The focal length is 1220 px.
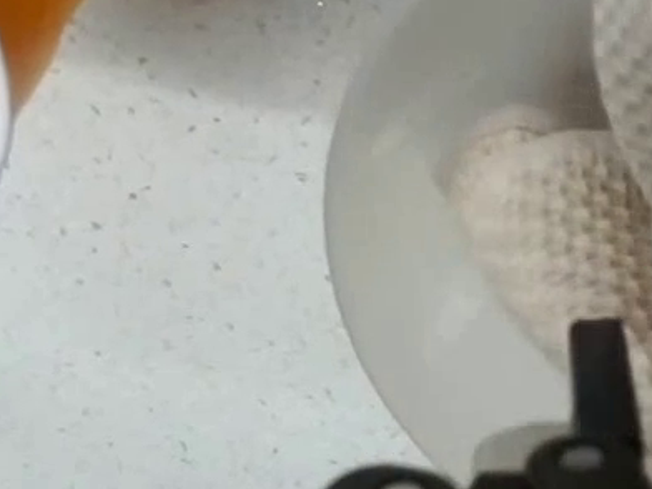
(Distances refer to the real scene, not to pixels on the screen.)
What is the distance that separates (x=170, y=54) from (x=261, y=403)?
0.448ft

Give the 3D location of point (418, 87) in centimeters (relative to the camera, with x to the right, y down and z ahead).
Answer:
(1.8, -3.1, 23.8)

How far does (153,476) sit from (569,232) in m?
0.317

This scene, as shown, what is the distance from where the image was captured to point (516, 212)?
0.203 m

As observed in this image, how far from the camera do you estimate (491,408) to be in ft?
0.865

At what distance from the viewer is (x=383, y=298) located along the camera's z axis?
259 millimetres

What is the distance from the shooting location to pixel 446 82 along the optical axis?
236 millimetres

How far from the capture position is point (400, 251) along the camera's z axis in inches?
10.00

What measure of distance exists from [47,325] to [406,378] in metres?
0.207

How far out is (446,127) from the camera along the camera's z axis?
23.8 centimetres

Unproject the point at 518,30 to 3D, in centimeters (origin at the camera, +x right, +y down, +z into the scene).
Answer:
(3.6, -4.0, 22.8)

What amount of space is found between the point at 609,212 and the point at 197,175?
0.202 m

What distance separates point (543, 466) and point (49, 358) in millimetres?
349

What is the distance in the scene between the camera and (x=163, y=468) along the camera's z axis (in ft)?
1.554

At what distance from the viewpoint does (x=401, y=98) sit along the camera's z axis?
240 millimetres

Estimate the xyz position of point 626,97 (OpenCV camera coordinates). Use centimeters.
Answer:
(4.2, -2.1, 16.6)

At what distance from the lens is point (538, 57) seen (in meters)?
0.228

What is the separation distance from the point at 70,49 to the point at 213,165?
0.050 metres
